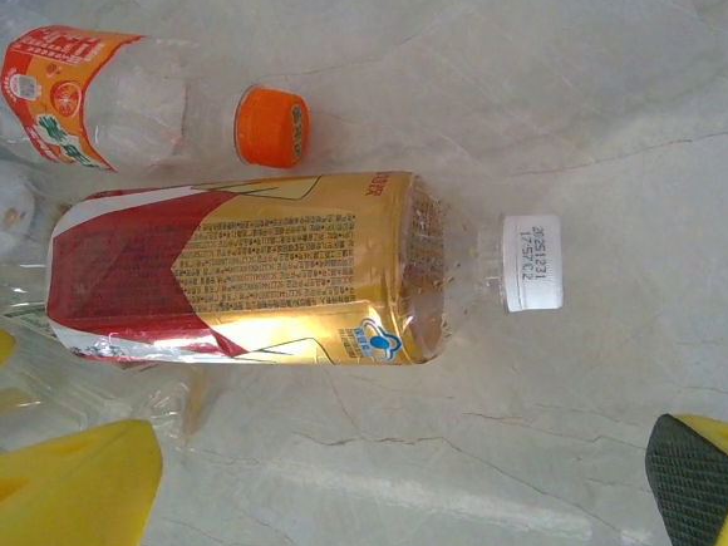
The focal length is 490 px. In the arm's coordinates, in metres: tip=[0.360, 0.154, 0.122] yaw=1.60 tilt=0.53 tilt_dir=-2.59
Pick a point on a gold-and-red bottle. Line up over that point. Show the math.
Gold-and-red bottle: pixel (251, 269)
Where the gripper would land: (478, 342)
Gap right in the picture ≈ -0.062 m
Gap up in the picture ≈ 0.031 m
Picture right, in the arm's axes = (cos(yaw), sin(yaw)) = (cos(1.60), sin(1.60)) = (-0.029, 1.000)
Picture up, in the arm's axes = (-sin(yaw), cos(yaw)) = (-1.000, -0.029)
Move = gap right × picture right + gap up × picture up = -0.062 × (-0.029, 1.000) + 0.031 × (-1.000, -0.029) = (-0.029, -0.063) m
Target = tip + move = (0.360, 0.154) + (-0.029, -0.063) = (0.331, 0.091) m
Length of the move = √((-0.029)² + (-0.063)²) = 0.069 m
Already lined up (within 0.02 m)? 0.069 ≥ 0.02, so no
